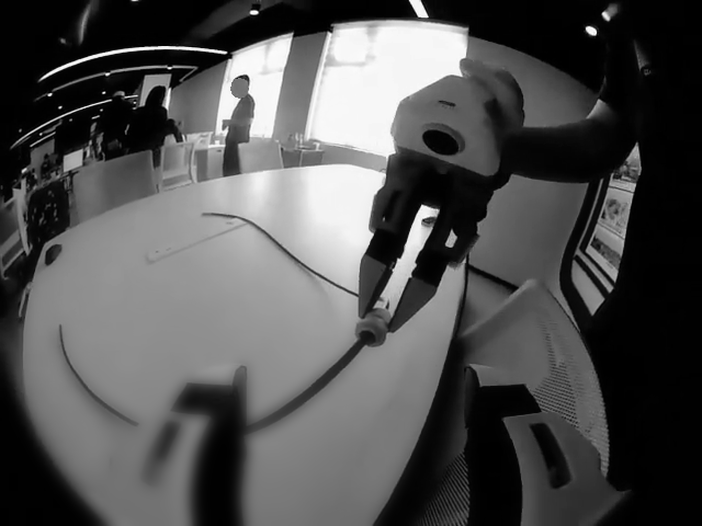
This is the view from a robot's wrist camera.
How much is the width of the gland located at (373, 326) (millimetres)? 22
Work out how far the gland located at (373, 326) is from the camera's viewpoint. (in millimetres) 157
